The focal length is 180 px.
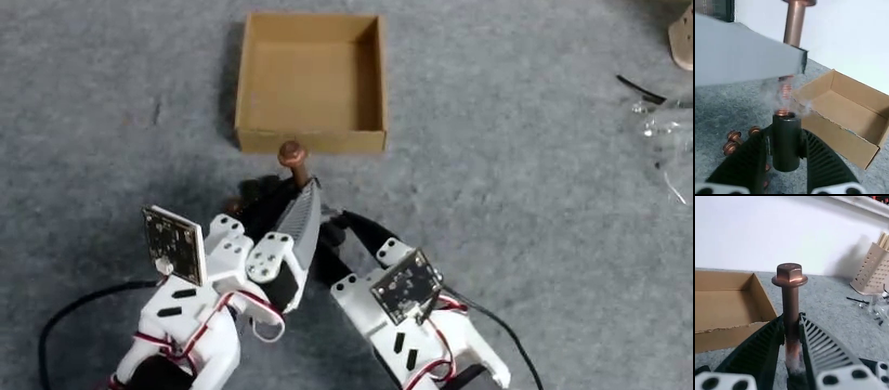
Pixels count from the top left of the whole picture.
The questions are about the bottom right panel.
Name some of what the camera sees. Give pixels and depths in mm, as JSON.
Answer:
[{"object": "copper bolt", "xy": [790, 297], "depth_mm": 112}]

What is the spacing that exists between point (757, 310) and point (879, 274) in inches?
16.60

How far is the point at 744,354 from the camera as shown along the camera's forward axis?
90mm

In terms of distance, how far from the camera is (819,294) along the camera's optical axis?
0.512m

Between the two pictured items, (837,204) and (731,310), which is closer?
(731,310)

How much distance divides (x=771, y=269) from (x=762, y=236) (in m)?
0.104

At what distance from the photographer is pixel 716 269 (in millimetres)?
462

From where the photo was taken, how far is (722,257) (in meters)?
0.459

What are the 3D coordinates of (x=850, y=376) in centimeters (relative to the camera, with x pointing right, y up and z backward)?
(2.3, -3.2, -7.0)

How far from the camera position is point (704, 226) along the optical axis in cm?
40.2

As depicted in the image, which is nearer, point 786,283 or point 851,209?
point 786,283

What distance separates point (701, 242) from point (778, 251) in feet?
0.633

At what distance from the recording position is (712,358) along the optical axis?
26.1 centimetres

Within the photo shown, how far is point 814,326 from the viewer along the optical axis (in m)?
0.111

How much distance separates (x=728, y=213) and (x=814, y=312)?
296 mm

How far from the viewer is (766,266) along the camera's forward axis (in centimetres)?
52.9

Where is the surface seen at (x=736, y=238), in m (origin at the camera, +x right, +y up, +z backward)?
(-0.134, 0.132, -0.446)

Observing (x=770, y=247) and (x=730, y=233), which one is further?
(x=770, y=247)
